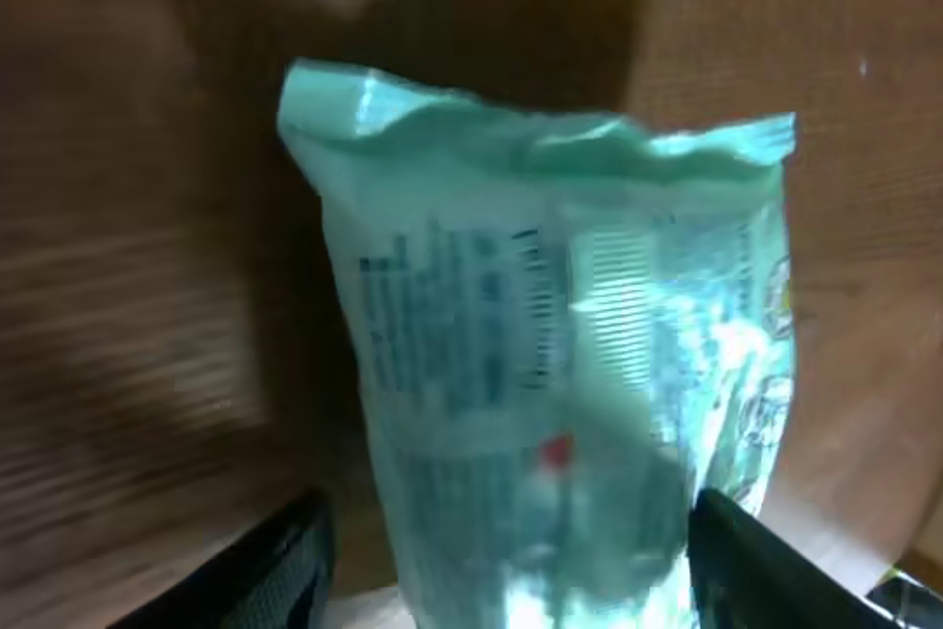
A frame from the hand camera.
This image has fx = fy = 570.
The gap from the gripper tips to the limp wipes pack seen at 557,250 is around 4.9cm.
